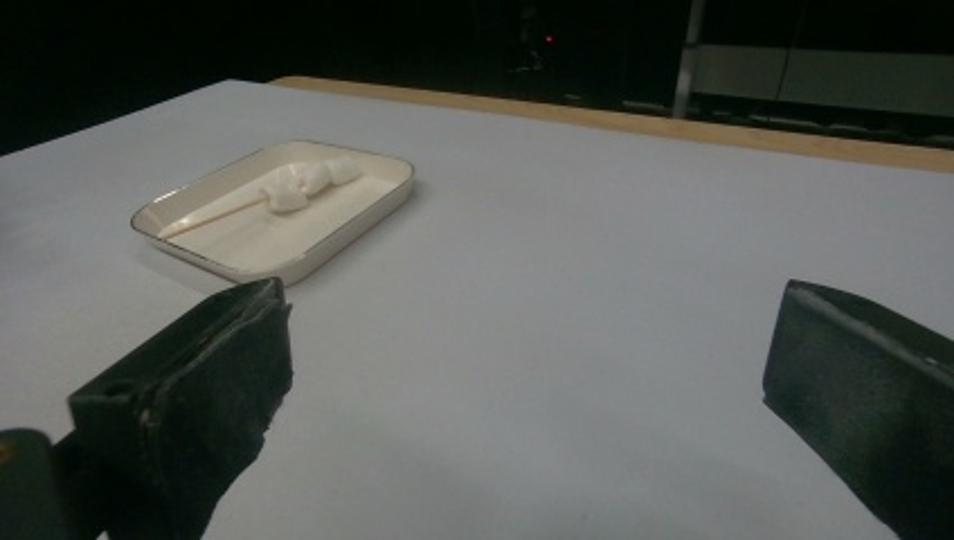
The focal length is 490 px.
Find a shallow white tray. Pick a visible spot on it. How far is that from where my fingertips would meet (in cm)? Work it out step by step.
Where the fingertips would meet: at (514, 298), depth ~ 11.2 cm
Shallow white tray: at (257, 244), depth ~ 31.2 cm
Ahead = object depth - fingertip depth = 31.2 - 11.2 = 20.0 cm
Right of the fingertips ~ -14.9 cm
Down from the fingertips ~ -2.3 cm
Straight-line distance = sqrt(ahead**2 + right**2 + down**2) = sqrt(20.0**2 + (-14.9)**2 + (-2.3)**2) = 25.0 cm
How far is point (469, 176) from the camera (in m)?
0.372
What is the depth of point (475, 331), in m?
0.237
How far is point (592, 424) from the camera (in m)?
0.192
